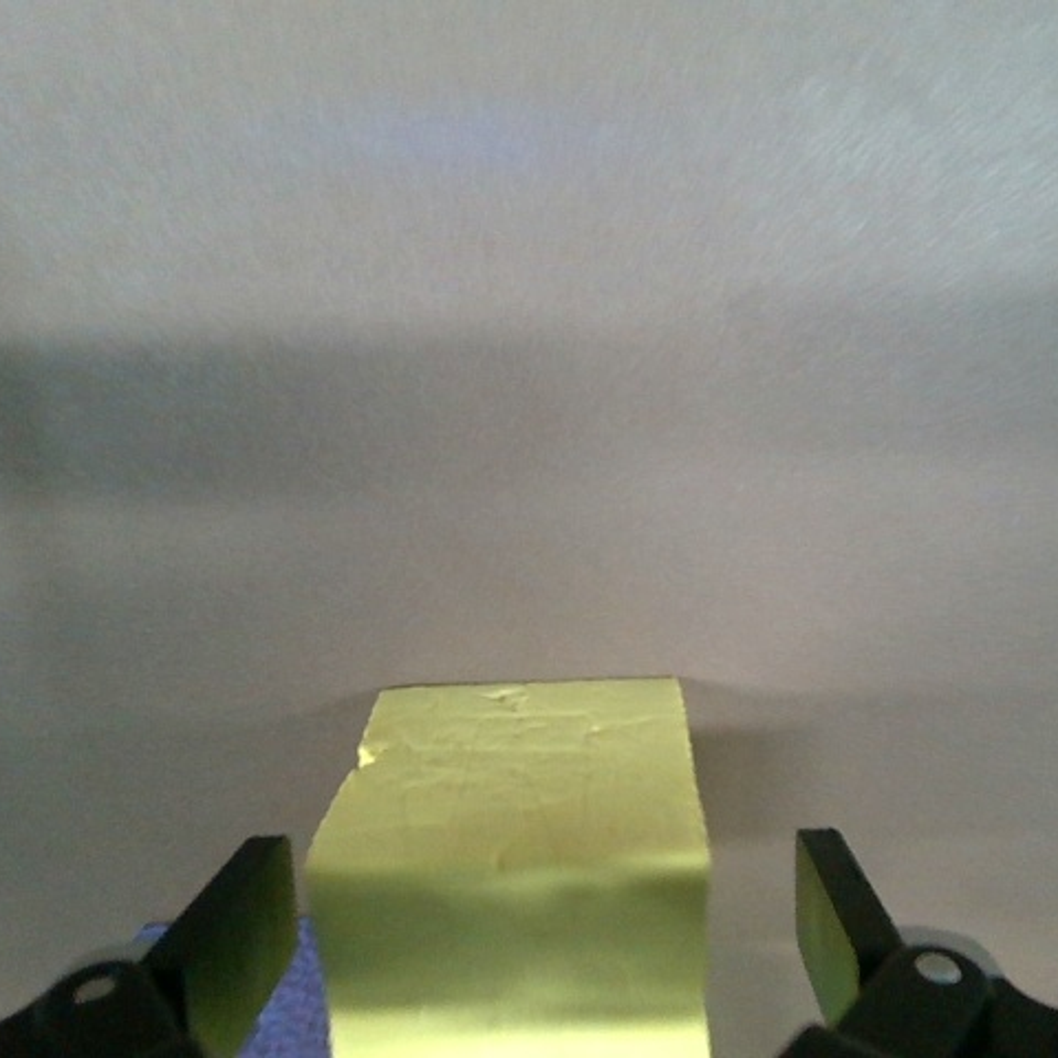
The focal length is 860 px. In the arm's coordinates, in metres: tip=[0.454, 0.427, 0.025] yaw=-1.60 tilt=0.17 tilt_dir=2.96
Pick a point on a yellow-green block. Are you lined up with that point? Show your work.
Yellow-green block: pixel (516, 871)
Where the gripper would land: (548, 842)
Offset right in the image ≈ -0.001 m
Offset up in the image ≈ 0.022 m (measured in the arm's xy plane; from this camera angle, the point appears below the landing spot)
Image right, in the arm's axes = (cos(yaw), sin(yaw)) = (cos(-1.60), sin(-1.60)) = (-0.029, -1.000)
Image up, in the arm's axes = (-sin(yaw), cos(yaw)) = (1.000, -0.029)
Move = offset right × image right + offset up × image up = -0.001 × (-0.029, -1.000) + 0.022 × (1.000, -0.029) = (0.022, 0.000) m
New position = tip + move = (0.454, 0.427) + (0.022, 0.000) = (0.476, 0.427) m
Length of the move = √(0.022² + 0.000²) = 0.022 m
Lined up (within 0.02 m)? 0.022 ≥ 0.02, so no
